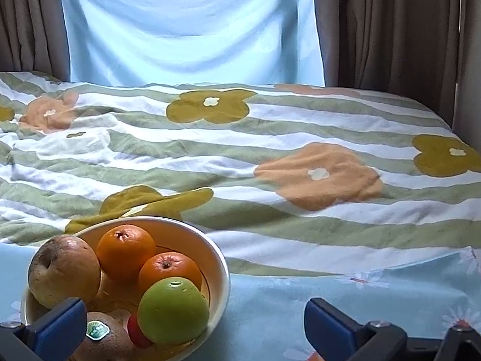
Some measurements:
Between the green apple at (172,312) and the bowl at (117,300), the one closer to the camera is the green apple.
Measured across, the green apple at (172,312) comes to 6 centimeters.
